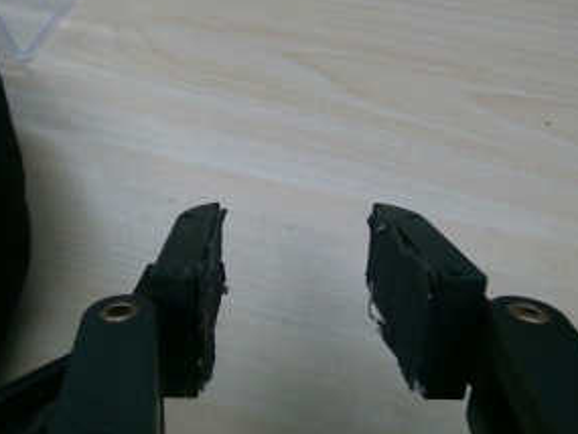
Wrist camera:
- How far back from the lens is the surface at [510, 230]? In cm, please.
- About 16.7 cm.
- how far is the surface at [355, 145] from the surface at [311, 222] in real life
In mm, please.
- Approximately 41 mm.
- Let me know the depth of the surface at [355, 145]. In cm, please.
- 18.1 cm from the camera.
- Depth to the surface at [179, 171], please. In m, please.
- About 0.170 m.
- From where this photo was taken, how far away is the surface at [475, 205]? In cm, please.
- Estimated at 17.1 cm.
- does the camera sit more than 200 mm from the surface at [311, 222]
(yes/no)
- No
